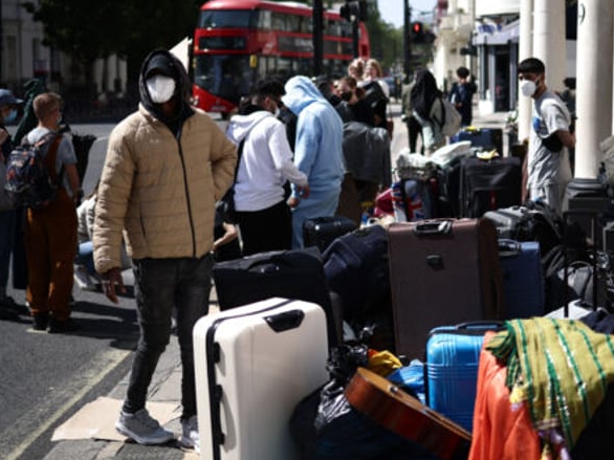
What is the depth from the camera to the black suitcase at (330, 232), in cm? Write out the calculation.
Edge pixels: (305, 248), (347, 218)
True size across the view ≈ 32.7 cm
Apparent size = √((347 − 305)² + (248 − 218)²) = 52 px
Focal length ≈ 1160 px
Depth = focal length × true size ÷ apparent size = 1160 × 32.7 ÷ 52 = 729.5 cm
